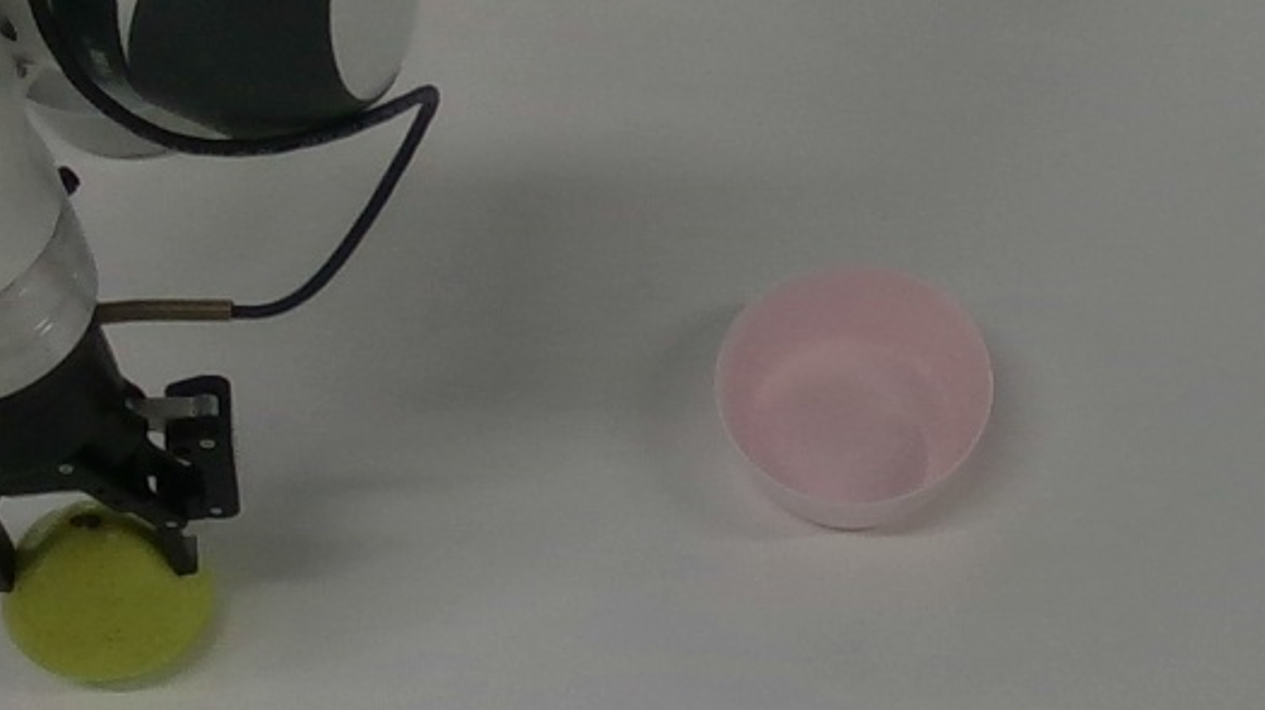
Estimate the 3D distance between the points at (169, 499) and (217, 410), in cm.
5.8
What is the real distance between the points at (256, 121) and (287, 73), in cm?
2.1
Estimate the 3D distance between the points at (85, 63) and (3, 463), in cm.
15.3
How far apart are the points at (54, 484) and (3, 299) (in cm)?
15.2
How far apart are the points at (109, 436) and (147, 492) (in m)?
0.042
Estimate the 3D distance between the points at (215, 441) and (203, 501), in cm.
4.3
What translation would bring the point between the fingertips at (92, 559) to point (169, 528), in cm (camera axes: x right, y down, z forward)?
4.3, -1.1, -3.6
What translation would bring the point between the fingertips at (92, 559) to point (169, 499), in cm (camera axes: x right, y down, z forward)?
4.4, -2.2, -3.9
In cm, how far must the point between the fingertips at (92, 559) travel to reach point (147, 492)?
7.3
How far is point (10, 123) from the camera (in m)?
0.615
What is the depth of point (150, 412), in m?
0.773
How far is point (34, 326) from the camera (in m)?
0.671
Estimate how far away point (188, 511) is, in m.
0.826
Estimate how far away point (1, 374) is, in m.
0.675
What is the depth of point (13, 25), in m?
0.633
